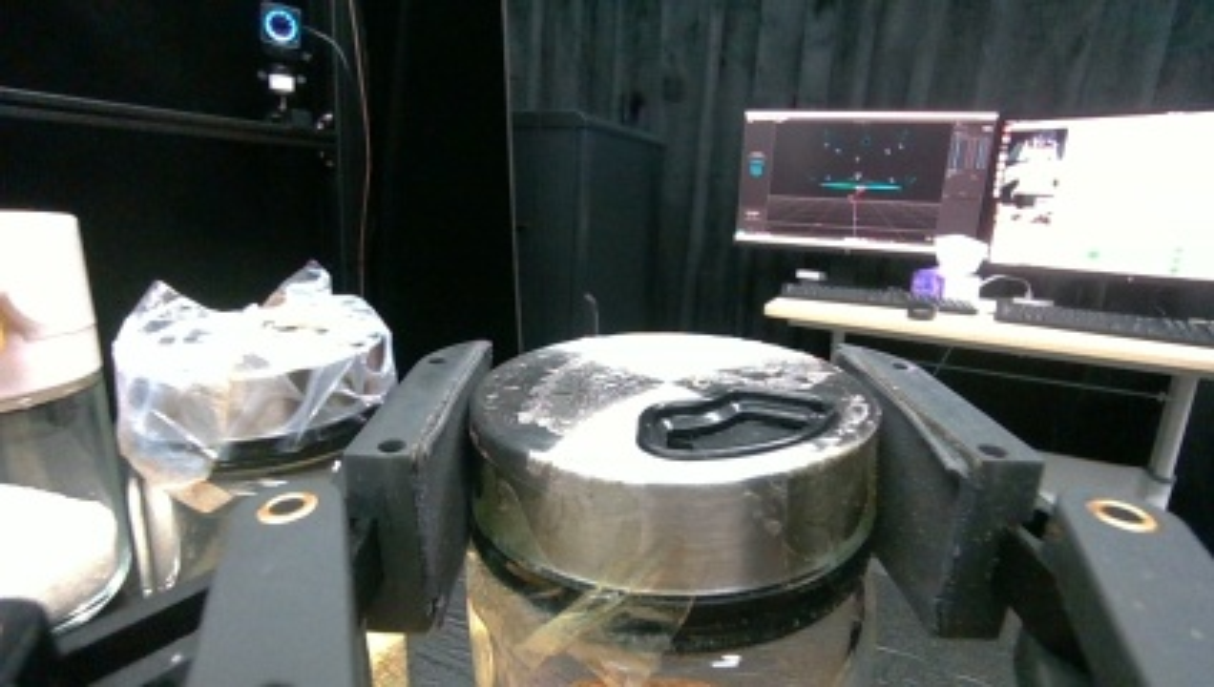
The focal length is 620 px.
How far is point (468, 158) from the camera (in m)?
1.351
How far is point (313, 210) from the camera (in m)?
1.380
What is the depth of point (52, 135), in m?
0.933
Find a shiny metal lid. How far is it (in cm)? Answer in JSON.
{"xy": [677, 447], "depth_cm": 7.4}
